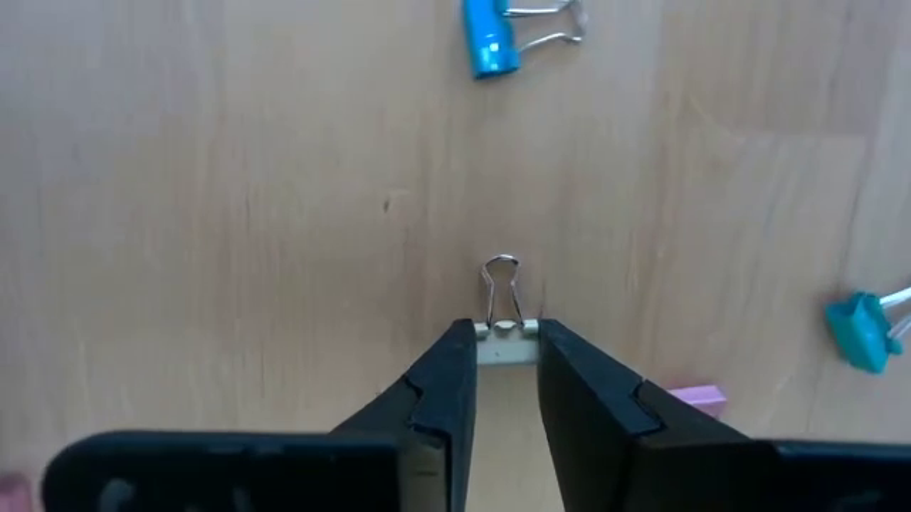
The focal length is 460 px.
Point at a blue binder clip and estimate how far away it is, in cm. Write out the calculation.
Location: (494, 54)
Opposite edges: (467, 39), (581, 39)
Apparent span = 581 - 467 = 114 px
True span ≈ 2.1 cm
Distance from the camera = focal length × true span / apparent span = 460 × 2.1 / 114 = 8.5 cm
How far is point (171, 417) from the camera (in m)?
0.109
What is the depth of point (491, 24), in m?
0.084
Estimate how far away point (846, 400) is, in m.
0.093
